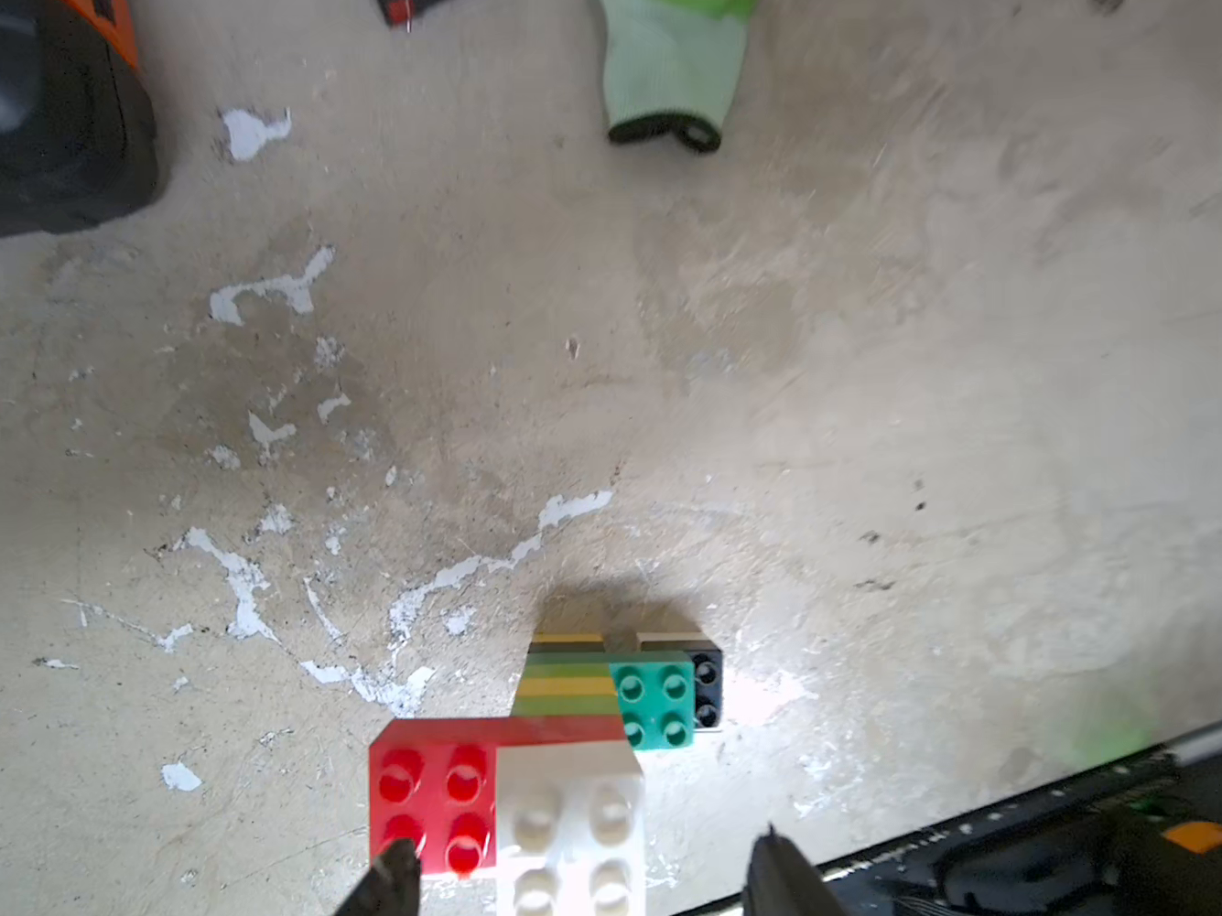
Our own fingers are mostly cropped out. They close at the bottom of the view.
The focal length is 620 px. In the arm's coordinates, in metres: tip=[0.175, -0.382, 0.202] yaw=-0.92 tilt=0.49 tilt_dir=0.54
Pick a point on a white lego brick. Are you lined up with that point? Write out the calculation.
White lego brick: at (569, 791)
Going straight down, the gripper lands at: (587, 783)
Gap right in the image ≈ -0.004 m
Gap up in the image ≈ -0.001 m
Image right, in the arm's axes = (cos(yaw), sin(yaw)) = (cos(-0.92), sin(-0.92)) = (0.606, -0.796)
Image up, in the arm's axes = (-sin(yaw), cos(yaw)) = (0.796, 0.606)
Move = gap right · image right + gap up · image up = -0.004 · (0.606, -0.796) + (-0.001) · (0.796, 0.606) = (-0.003, 0.003) m
Target = tip + move = (0.175, -0.382) + (-0.003, 0.003) = (0.172, -0.379) m
Length of the move = √((-0.003)² + 0.003²) = 0.004 m
Lined up (within 0.02 m)? 0.004 < 0.02, so yes
